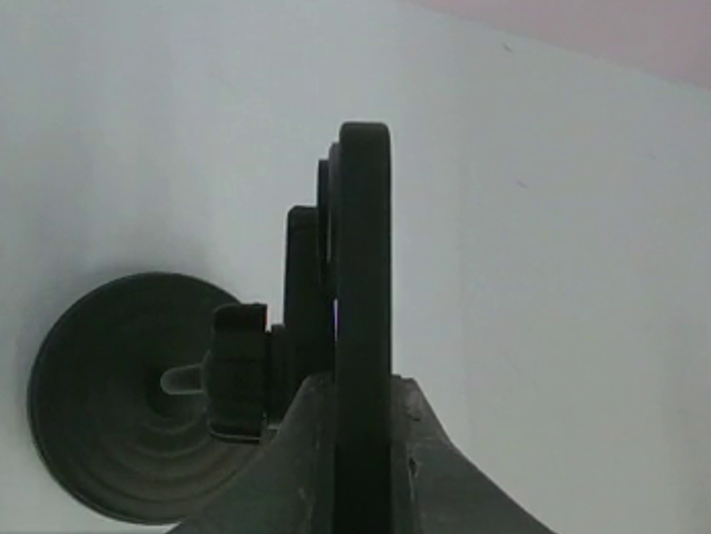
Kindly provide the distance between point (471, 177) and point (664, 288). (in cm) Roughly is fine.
16 cm

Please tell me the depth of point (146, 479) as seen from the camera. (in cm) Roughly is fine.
36 cm

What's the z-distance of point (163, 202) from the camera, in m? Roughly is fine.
0.40 m

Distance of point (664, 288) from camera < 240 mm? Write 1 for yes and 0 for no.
0

